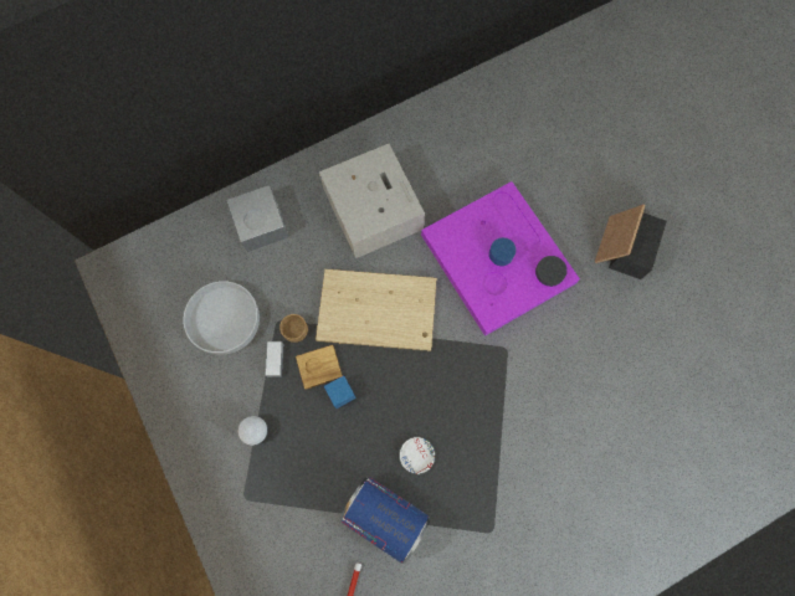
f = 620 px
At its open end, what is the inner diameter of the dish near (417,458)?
0.050 m
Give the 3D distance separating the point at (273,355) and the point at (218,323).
0.113 m
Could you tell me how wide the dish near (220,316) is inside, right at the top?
0.114 m
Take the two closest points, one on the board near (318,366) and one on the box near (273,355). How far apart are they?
0.022 m
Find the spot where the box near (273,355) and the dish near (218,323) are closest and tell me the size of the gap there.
0.026 m
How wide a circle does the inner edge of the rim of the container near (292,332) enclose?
0.038 m
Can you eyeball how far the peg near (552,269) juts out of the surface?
0.014 m
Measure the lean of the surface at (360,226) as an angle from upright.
90 deg
